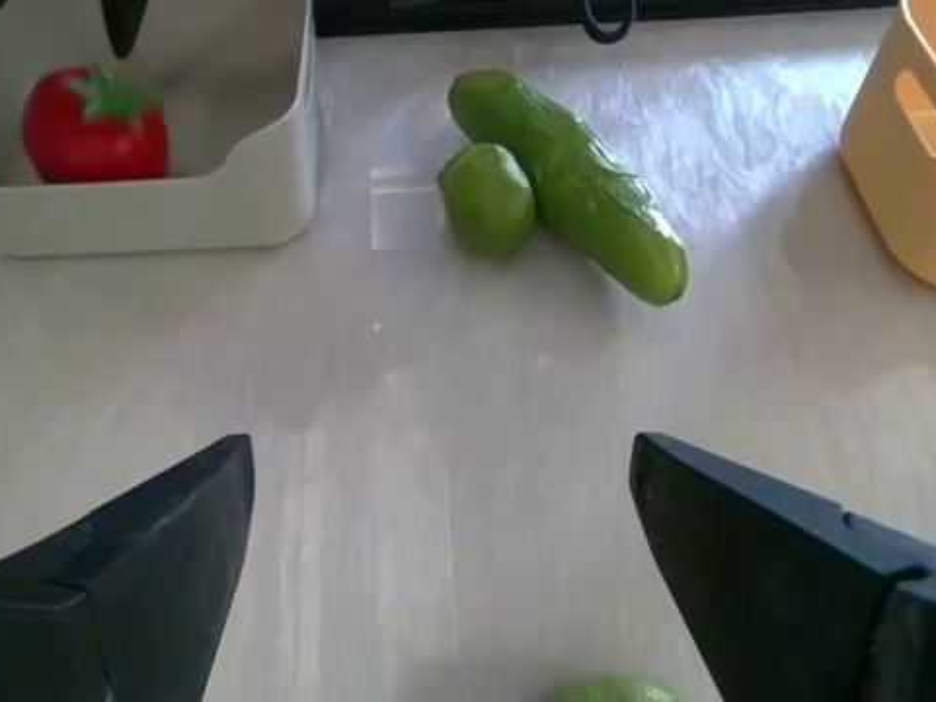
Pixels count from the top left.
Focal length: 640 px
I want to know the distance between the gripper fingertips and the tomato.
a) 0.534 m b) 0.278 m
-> b
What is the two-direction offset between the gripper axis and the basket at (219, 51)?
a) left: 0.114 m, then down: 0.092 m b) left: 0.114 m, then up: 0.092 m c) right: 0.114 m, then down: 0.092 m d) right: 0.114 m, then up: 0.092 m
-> b
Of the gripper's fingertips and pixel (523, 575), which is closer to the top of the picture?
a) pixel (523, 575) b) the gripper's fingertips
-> b
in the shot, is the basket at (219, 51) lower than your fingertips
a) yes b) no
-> b
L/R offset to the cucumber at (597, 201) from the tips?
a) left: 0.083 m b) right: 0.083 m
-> b
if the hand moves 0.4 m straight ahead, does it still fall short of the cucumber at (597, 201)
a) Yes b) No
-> b
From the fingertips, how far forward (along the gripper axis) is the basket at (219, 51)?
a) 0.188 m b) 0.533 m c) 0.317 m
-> c
